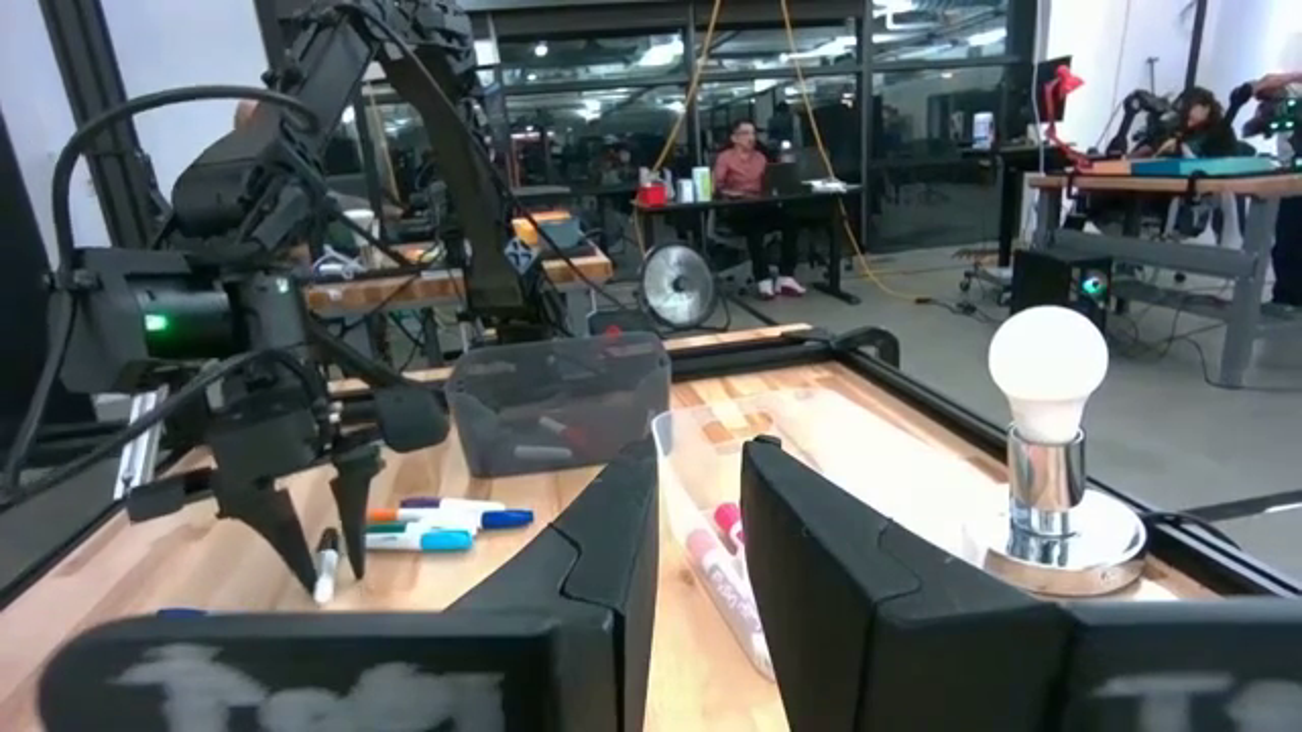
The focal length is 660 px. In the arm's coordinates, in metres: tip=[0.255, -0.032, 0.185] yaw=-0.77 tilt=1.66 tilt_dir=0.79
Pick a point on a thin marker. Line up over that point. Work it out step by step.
Thin marker: at (326, 570)
Where the gripper would land: below the image
Error right in the image ≈ -0.249 m
Error up in the image ≈ 0.285 m
Image right, in the arm's axes = (cos(yaw), sin(yaw)) = (cos(-0.77), sin(-0.77)) = (0.718, -0.696)
Image up, in the arm's axes = (-sin(yaw), cos(yaw)) = (0.696, 0.718)
Move = error right * image right + error up * image up = -0.249 * (0.718, -0.696) + 0.285 * (0.696, 0.718) = (0.020, 0.378) m
Goal = tip + move = (0.255, -0.032) + (0.020, 0.378) = (0.275, 0.346) m
Distance to move = sqrt(0.020^2 + 0.378^2) = 0.379 m
Already lined up (within 0.02 m)? 0.379 >= 0.02, so no
